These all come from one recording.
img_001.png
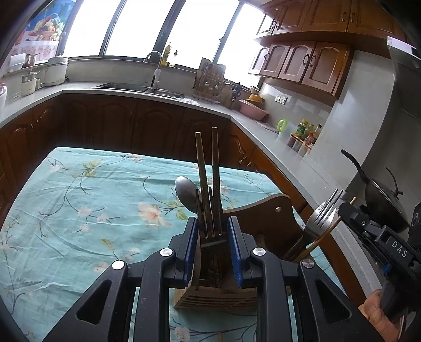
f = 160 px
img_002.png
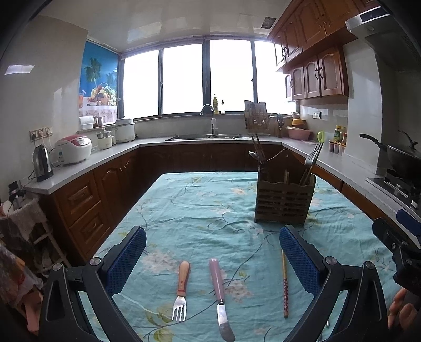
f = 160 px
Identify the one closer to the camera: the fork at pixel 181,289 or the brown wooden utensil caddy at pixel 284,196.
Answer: It's the fork.
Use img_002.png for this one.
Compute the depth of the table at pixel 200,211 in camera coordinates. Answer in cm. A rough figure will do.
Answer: That's 48 centimetres.
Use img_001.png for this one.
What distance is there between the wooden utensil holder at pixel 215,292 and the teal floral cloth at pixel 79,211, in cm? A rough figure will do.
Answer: roughly 26 centimetres
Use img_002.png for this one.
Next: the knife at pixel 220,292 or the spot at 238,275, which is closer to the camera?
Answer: The knife at pixel 220,292 sits closer.
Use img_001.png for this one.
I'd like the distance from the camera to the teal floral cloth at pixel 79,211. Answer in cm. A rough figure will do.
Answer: That's 21 centimetres.
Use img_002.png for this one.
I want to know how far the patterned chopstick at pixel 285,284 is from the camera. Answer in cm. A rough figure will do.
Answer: 23 centimetres from the camera.
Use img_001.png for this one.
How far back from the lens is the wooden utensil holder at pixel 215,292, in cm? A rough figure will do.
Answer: Roughly 12 centimetres.
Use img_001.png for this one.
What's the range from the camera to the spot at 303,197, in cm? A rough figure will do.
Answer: The camera is 63 centimetres from the spot at 303,197.
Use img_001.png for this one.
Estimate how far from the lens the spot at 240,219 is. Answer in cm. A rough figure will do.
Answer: 14 centimetres or so.
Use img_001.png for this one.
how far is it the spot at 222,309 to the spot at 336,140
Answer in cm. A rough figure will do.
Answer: That's roughly 101 centimetres.
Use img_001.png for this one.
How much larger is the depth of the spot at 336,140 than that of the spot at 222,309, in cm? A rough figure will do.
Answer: The gap is 56 centimetres.
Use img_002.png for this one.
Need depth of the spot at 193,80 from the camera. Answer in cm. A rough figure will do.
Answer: It's about 187 centimetres away.
